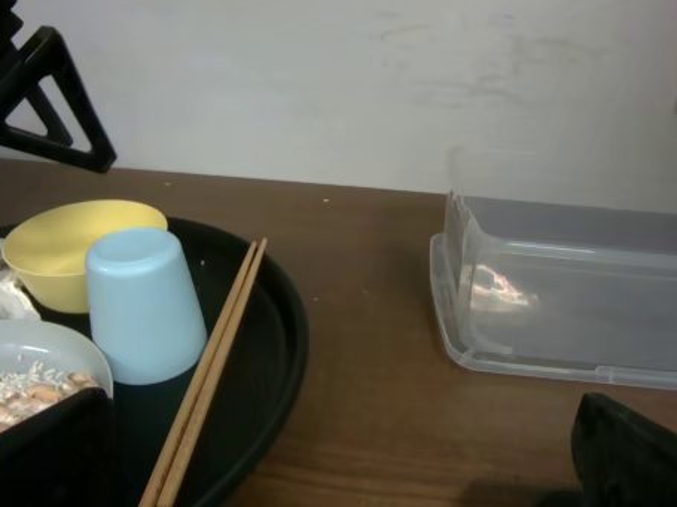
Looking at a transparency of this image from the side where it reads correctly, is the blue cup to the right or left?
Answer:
Left
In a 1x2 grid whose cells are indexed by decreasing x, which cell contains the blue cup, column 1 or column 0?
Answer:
Column 1
